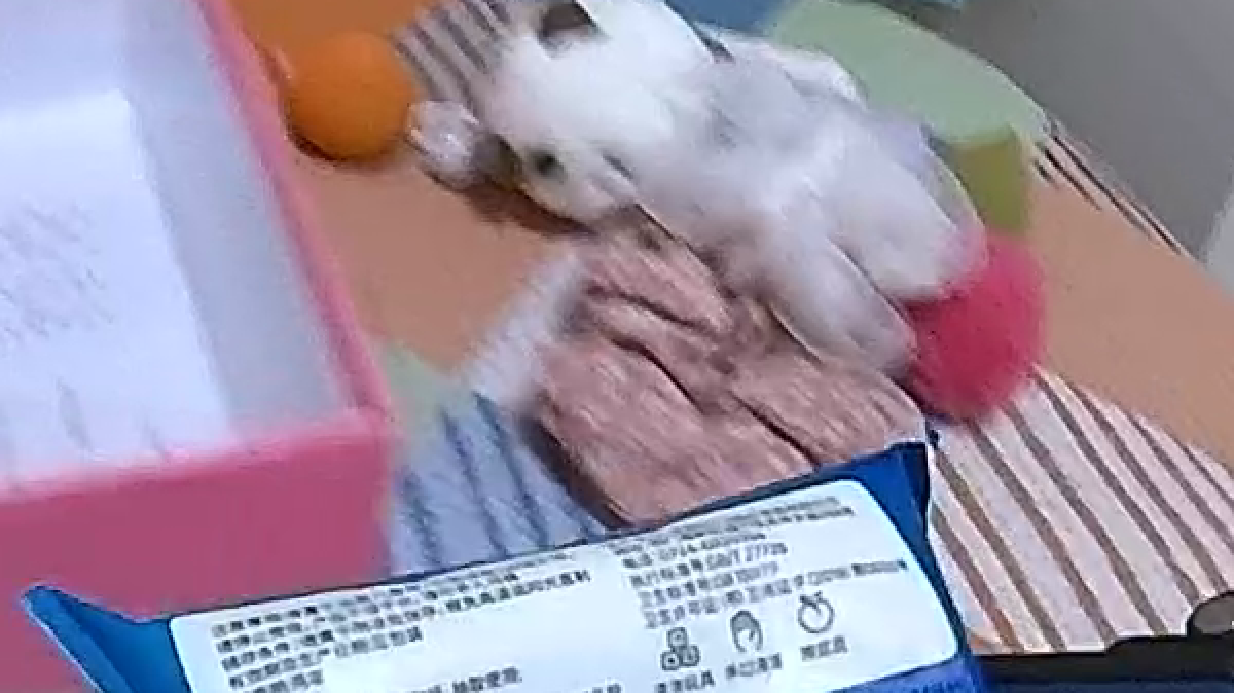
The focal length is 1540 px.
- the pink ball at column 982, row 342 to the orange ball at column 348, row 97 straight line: 8.2 inches.
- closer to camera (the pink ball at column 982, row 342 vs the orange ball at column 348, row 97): The pink ball.
